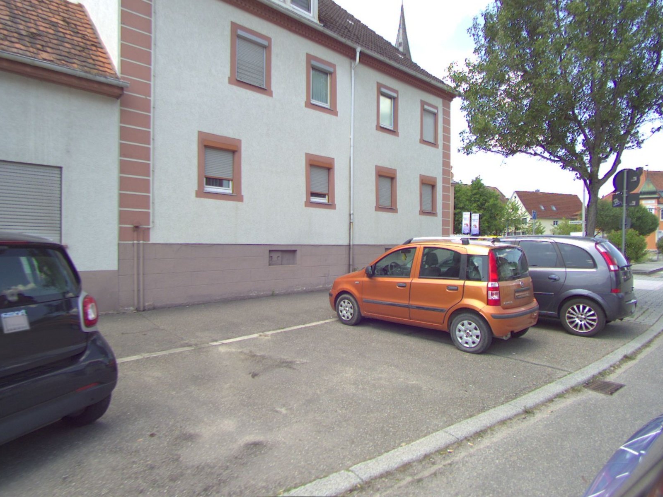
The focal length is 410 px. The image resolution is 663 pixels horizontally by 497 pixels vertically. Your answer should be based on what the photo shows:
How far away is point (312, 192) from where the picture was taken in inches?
486

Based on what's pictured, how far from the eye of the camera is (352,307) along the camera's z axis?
738 centimetres

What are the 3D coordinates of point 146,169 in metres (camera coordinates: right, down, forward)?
(-3.82, -1.57, 8.22)

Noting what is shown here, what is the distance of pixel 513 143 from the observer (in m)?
10.2

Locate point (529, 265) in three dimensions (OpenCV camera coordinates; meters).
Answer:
(2.94, 0.25, 6.37)

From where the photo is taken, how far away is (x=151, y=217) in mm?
8307

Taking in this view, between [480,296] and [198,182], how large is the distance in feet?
20.8

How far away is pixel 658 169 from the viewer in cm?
6918

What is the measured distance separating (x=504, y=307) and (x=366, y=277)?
2279mm

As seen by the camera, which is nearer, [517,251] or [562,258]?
[517,251]

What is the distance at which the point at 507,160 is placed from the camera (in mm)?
10845

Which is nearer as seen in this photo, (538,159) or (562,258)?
(562,258)

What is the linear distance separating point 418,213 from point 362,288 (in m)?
8.67

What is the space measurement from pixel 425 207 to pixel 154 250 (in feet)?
34.4

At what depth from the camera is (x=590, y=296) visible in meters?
7.03

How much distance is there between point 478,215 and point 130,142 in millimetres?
59834

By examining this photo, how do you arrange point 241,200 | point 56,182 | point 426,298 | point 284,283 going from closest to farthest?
1. point 426,298
2. point 56,182
3. point 241,200
4. point 284,283

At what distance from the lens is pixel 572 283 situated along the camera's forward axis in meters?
7.16

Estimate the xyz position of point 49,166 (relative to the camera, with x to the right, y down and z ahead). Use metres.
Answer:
(-5.03, -1.41, 6.99)

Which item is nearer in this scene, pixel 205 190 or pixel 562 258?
pixel 562 258

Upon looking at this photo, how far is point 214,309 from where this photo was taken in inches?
328

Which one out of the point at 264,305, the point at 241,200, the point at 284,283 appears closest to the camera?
the point at 264,305

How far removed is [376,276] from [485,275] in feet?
5.91
